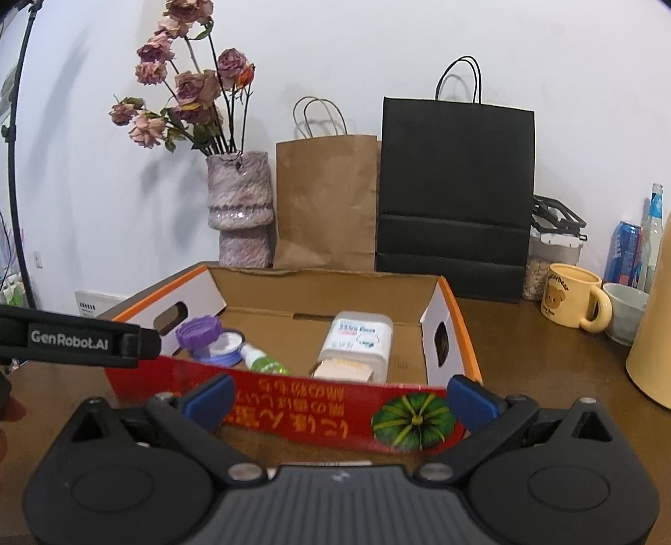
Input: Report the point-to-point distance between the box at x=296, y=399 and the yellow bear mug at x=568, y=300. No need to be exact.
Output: 0.43 metres
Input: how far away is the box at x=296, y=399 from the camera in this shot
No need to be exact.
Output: 0.21 metres
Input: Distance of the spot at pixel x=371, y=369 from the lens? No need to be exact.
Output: 0.27 metres
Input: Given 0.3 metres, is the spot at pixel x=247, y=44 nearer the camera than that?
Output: No
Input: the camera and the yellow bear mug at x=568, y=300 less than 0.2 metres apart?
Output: No
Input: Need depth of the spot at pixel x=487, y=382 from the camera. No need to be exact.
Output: 0.30 metres
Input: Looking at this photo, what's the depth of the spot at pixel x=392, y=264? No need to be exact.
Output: 0.55 metres
